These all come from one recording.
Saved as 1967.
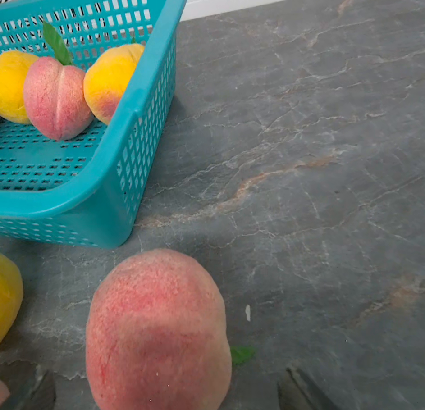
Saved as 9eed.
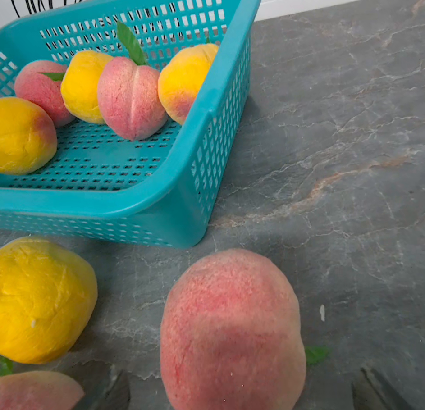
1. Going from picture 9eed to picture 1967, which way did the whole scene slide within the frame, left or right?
left
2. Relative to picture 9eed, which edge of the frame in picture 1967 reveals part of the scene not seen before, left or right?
right
